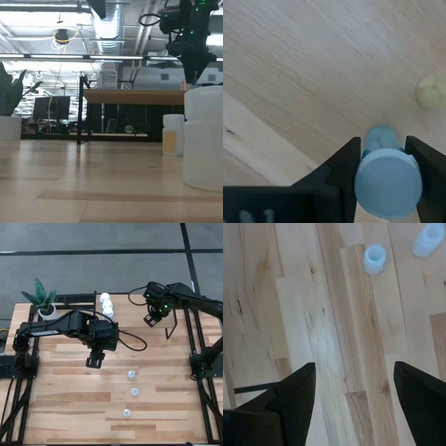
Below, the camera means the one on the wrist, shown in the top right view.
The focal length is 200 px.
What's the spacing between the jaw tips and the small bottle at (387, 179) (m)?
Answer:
Close to 0.036 m.
